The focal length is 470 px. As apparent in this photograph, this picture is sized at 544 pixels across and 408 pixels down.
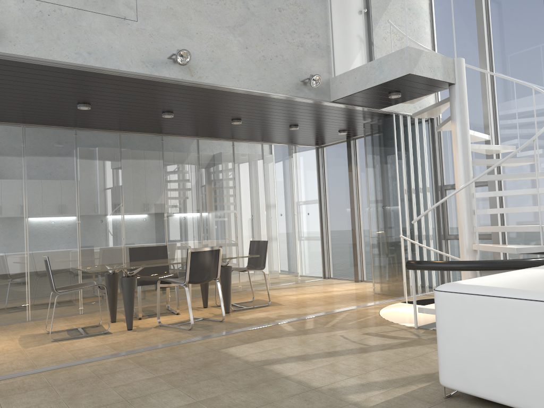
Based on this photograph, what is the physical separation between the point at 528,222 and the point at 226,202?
15.3 feet

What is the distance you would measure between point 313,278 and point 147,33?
19.5 ft

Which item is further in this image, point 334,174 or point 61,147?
point 334,174

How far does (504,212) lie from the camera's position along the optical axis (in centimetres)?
526

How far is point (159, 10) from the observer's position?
481 centimetres

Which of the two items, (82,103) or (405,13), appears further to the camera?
(82,103)

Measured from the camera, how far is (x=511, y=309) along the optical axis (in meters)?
2.55

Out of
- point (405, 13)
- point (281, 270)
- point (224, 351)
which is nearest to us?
point (224, 351)

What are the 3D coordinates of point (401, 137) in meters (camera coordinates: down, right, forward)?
(-0.97, 1.91, 6.94)

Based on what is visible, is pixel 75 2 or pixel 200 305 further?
pixel 200 305

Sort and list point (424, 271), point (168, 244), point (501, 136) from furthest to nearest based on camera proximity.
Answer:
point (168, 244) > point (424, 271) > point (501, 136)

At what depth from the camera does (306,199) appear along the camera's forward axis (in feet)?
30.6

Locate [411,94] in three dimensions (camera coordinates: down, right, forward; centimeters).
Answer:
(-138, 176, 593)

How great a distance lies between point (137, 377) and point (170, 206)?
4220 mm

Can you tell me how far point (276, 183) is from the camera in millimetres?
8944

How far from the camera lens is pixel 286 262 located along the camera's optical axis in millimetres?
8944

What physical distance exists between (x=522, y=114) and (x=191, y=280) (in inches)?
192

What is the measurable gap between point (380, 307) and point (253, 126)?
331cm

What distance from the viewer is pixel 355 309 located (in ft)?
19.8

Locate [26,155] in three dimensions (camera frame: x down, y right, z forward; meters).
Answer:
(-0.67, -3.40, 6.53)

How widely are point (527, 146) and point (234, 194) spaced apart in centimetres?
462

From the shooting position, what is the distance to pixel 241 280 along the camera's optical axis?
8318 mm

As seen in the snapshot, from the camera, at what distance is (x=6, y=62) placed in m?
4.17
